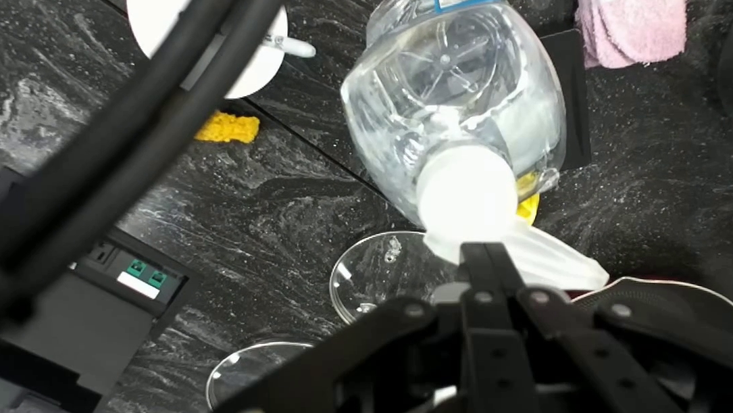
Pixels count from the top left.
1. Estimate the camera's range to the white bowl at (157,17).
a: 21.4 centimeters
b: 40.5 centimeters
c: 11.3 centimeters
b: 40.5 centimeters
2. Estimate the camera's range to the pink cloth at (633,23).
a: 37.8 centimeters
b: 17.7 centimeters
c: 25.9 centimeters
a: 37.8 centimeters
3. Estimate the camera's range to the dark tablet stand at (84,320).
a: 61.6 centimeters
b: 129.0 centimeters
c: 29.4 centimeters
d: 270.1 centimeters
a: 61.6 centimeters
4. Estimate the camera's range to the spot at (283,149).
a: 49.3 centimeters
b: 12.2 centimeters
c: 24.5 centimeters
a: 49.3 centimeters
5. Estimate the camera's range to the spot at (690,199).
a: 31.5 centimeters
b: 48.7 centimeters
b: 48.7 centimeters
